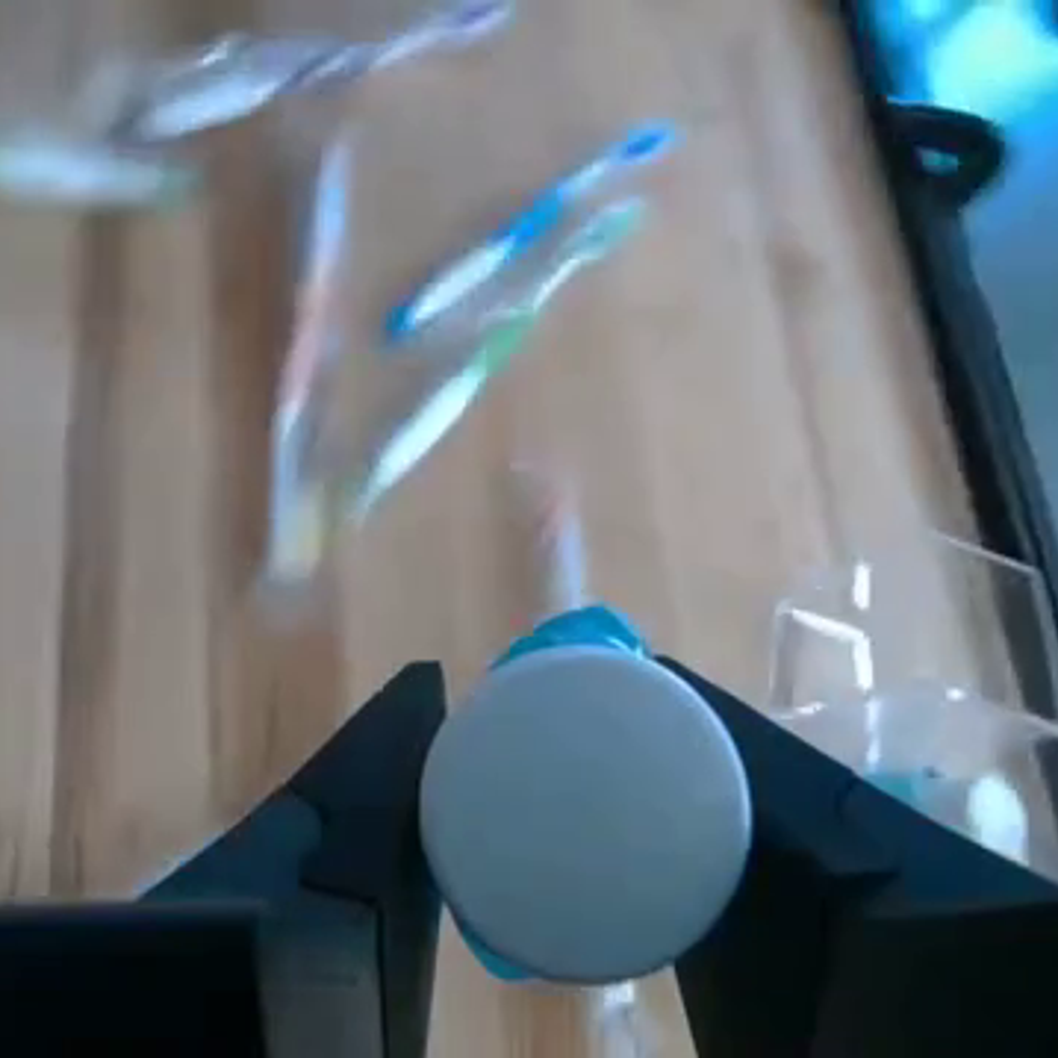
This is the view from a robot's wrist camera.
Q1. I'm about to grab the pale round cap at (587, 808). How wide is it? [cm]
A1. 2.4 cm

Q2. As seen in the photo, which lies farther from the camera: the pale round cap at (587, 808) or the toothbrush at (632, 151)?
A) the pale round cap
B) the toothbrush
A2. B

